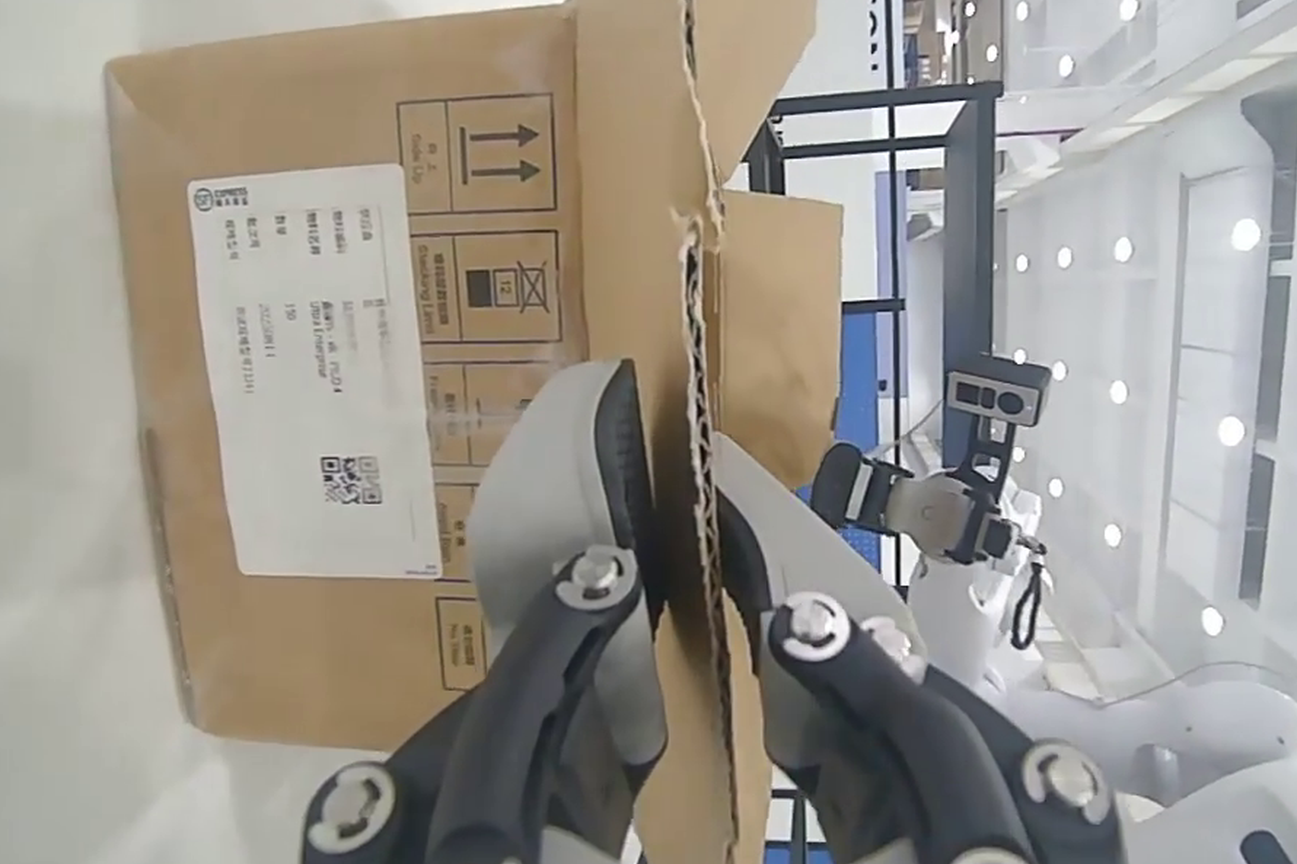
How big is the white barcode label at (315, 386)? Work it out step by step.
Actual span ≈ 12.4 cm
Edge pixels: (294, 173), (334, 576)
Span in pixels = √((334 − 294)² + (576 − 173)²) = 405 px
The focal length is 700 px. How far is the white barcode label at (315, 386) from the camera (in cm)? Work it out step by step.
Depth = focal length × actual span / span in pixels = 700 × 12.4 / 405 = 21.4 cm
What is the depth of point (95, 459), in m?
0.206
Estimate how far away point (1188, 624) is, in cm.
557.9
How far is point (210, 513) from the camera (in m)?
0.222
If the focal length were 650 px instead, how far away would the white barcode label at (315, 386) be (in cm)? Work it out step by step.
Depth = focal length × actual span / span in pixels = 650 × 12.4 / 405 = 19.9 cm
